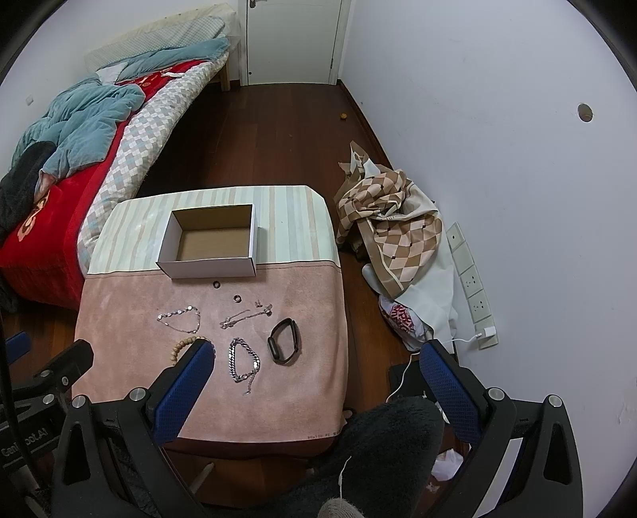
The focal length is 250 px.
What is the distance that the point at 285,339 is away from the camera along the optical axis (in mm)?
407

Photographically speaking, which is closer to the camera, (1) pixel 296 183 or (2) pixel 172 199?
(2) pixel 172 199

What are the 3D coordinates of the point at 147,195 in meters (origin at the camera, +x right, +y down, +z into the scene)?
(-0.936, -0.413, 1.079)

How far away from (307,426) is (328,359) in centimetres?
12.3

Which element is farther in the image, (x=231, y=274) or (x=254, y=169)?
(x=254, y=169)

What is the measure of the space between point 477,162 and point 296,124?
4.200ft

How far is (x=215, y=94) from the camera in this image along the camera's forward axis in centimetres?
170.6

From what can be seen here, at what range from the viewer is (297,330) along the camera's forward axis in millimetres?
413

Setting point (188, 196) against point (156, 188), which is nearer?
point (188, 196)

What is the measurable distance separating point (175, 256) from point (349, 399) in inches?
27.48

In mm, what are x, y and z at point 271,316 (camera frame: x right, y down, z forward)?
(-80, 80, 424)

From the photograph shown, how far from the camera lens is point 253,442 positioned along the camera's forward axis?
320 millimetres

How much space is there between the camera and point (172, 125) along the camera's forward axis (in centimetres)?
76.1

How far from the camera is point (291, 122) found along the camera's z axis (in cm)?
149.3

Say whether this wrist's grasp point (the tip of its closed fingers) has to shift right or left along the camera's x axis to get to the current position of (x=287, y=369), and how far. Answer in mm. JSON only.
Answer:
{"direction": "left", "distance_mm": 51}

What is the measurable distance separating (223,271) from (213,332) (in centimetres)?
11.1

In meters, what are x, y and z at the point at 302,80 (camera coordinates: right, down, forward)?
(-0.144, -1.866, 1.878)

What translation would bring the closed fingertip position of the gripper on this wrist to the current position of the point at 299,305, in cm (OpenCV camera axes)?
(-3.3, 2.6, 30.9)

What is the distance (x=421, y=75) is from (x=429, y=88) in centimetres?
10.4

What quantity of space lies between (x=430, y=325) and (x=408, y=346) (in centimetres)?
18.7

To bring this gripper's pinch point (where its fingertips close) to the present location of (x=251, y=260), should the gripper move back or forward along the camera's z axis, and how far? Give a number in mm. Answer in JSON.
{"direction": "forward", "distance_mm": 273}

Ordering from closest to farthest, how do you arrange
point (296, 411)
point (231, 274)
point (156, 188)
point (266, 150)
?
point (296, 411), point (231, 274), point (156, 188), point (266, 150)

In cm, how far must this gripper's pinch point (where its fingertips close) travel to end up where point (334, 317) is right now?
31.6

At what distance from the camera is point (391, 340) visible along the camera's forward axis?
869 mm

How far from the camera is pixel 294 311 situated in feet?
1.42

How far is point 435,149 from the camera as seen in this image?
82.1 centimetres

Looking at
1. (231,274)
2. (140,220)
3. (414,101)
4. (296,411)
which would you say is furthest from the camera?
(414,101)
